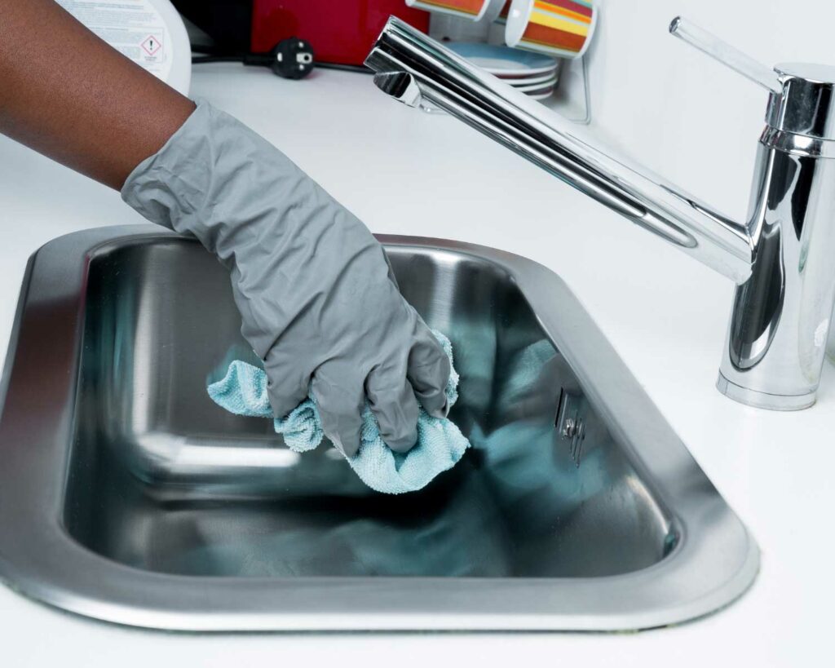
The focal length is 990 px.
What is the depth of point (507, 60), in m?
1.44
